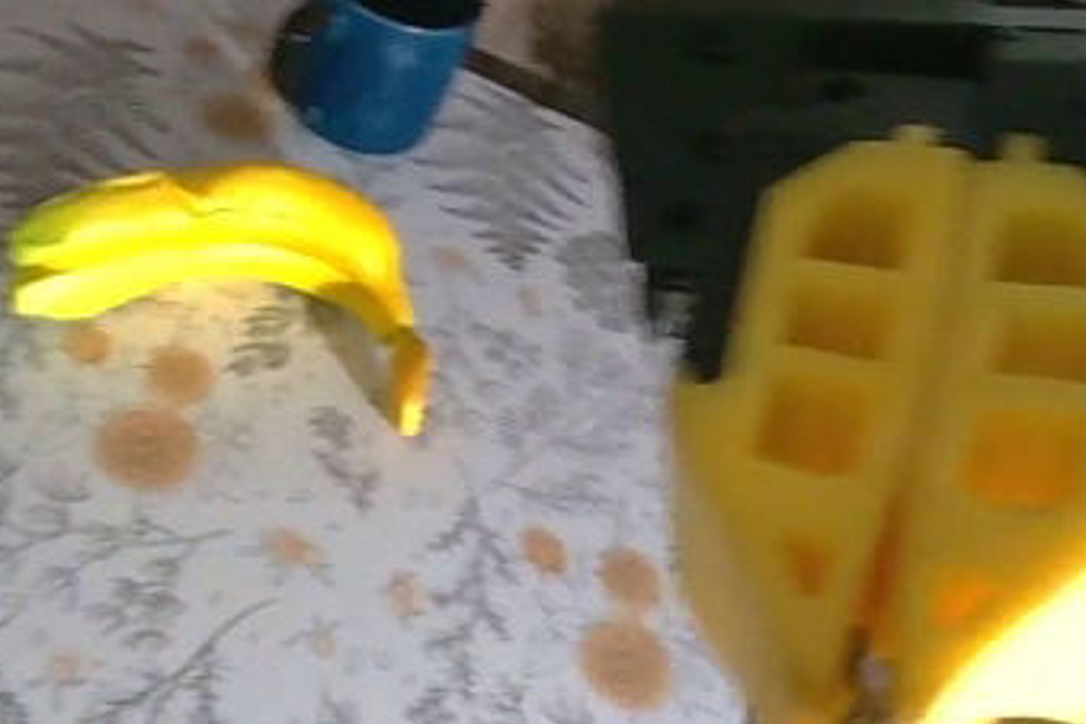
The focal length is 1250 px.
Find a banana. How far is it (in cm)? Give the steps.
Position in the image: (104, 245)
Endpoints: (45, 205), (411, 320)
Size in the image = √((411 - 45)² + (320 - 205)²) = 384 px
Physical size ≈ 15.2 cm
Distance = focal length · physical size / size in the image = 1250 · 15.2 / 384 = 49.5 cm
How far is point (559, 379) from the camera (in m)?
0.583
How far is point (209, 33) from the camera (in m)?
0.674
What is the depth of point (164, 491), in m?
0.467
